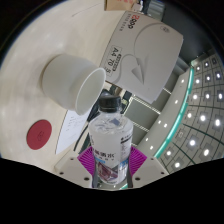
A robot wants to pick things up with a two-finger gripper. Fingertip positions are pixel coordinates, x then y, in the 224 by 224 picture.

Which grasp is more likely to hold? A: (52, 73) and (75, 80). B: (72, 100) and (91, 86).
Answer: A

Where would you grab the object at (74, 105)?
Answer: [[60, 109], [88, 57]]

